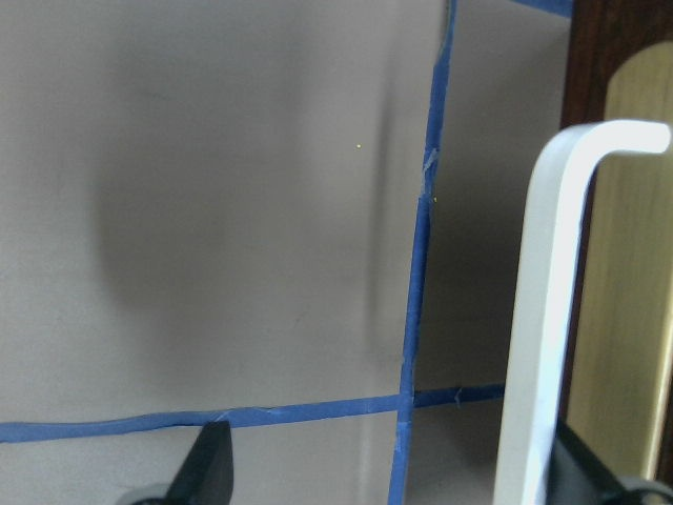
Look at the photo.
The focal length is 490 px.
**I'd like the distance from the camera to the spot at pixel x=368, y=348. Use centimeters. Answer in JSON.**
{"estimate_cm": 28.2}

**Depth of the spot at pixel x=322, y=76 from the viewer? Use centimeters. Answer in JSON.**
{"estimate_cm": 24.9}

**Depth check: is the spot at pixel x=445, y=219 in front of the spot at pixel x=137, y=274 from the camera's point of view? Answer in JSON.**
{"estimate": false}

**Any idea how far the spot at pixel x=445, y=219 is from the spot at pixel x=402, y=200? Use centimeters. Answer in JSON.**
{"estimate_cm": 3.1}

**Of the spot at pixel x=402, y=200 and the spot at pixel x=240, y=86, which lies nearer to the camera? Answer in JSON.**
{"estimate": "spot at pixel x=240, y=86"}

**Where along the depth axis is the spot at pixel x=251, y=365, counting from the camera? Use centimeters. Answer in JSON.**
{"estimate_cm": 25.8}

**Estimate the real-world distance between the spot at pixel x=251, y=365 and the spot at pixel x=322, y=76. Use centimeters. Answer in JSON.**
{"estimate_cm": 15.5}

